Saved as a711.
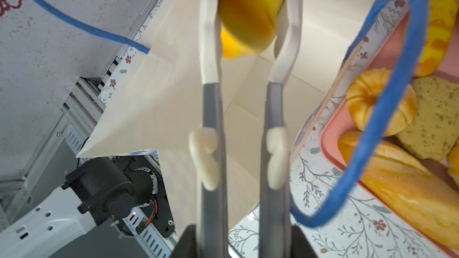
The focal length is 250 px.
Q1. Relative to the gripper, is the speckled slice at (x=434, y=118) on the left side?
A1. No.

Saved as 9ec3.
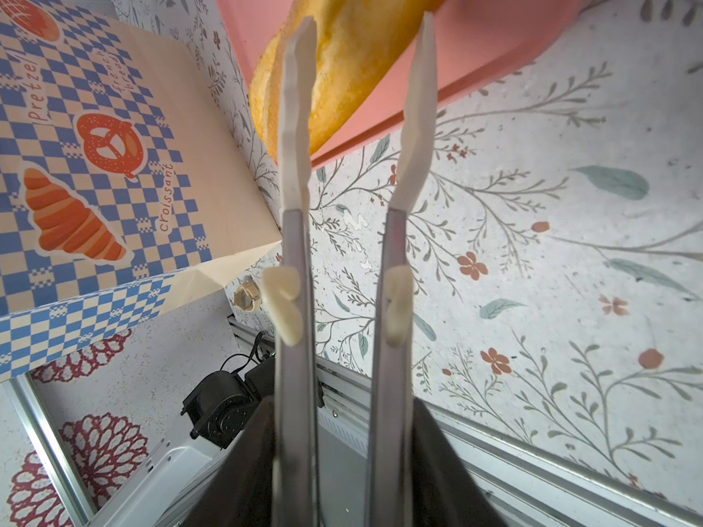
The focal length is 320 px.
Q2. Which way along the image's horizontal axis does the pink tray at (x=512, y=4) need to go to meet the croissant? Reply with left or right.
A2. Left.

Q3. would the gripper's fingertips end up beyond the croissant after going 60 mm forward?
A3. No.

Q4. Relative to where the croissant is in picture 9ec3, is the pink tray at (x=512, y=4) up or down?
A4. Up.

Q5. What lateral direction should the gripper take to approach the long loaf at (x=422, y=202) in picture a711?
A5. Right.

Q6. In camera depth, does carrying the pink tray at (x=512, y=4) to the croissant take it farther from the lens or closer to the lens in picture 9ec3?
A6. Farther.

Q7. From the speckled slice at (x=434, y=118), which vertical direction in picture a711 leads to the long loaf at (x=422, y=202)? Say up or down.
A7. Down.

